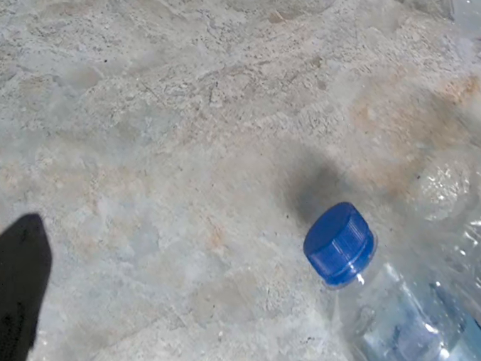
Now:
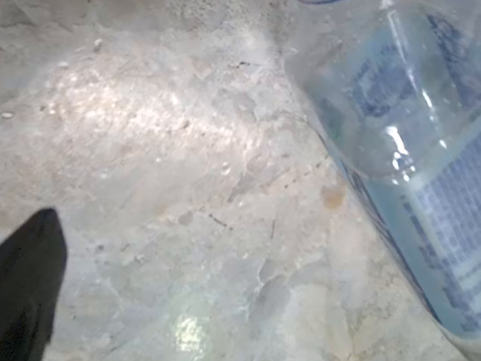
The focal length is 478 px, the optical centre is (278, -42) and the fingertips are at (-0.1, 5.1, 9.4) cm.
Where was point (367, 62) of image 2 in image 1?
[398, 326]
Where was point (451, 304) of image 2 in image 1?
out of view
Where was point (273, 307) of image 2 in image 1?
out of view
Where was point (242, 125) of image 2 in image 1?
out of view
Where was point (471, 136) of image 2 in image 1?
[458, 354]
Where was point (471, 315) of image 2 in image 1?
out of view
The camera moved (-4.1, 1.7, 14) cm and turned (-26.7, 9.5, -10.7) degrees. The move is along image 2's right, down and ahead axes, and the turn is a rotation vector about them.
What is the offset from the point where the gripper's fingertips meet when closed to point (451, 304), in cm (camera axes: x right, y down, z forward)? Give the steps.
Match in image 1: out of view, so can't triangulate
Depth by eye ≈ 14.8 cm
Right of the camera ≈ 5.4 cm
Down from the camera ≈ 10.0 cm
From the fingertips = (right, down, depth) − fingertips = (5.4, 10.0, 14.8) − (-0.1, 5.1, 9.4) = (5.5, 4.9, 5.4) cm
Is that point where the fingertips would close? no
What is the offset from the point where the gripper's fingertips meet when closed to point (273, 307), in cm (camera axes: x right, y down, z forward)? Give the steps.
Match in image 1: out of view, so can't triangulate
Depth by eye ≈ 18.9 cm
Right of the camera ≈ -0.2 cm
Down from the camera ≈ 12.9 cm
From the fingertips = (right, down, depth) − fingertips = (-0.2, 12.9, 18.9) − (-0.1, 5.1, 9.4) = (-0.1, 7.8, 9.5) cm
Is that point where the fingertips would close? no
